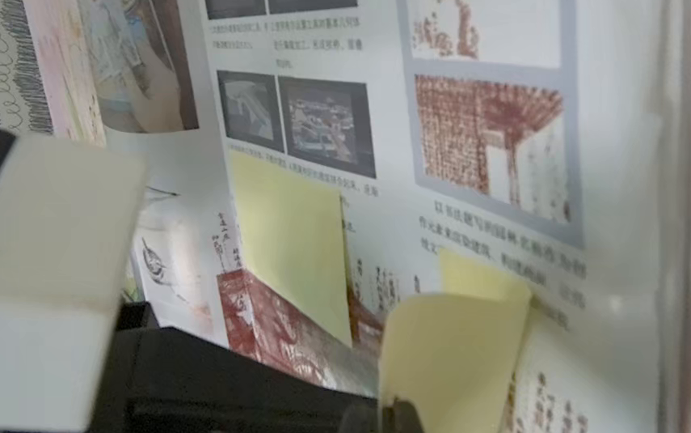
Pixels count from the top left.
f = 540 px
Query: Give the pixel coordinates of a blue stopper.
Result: I can't find the blue stopper in this picture.
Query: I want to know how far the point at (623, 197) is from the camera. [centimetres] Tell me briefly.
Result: The distance from the camera to the point at (623, 197) is 9.4 cm.
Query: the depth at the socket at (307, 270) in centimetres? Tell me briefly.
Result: I don't see the socket anywhere in the frame.
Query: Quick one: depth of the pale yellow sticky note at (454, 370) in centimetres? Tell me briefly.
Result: From the lens, the pale yellow sticky note at (454, 370) is about 11.8 cm away.
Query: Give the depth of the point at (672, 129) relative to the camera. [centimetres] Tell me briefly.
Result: Relative to the camera, the point at (672, 129) sits at a depth of 8.3 cm.
